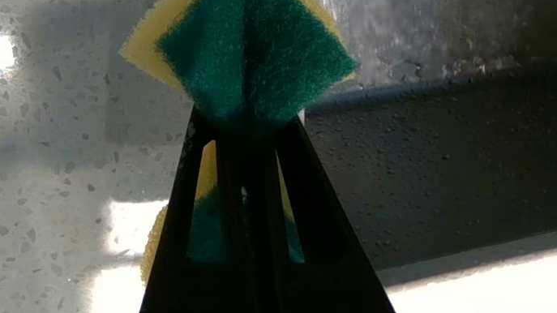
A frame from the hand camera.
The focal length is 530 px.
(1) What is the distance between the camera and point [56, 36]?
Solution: approximately 157 mm
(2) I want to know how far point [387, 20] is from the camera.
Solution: approximately 441 mm
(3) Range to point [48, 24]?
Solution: approximately 155 mm
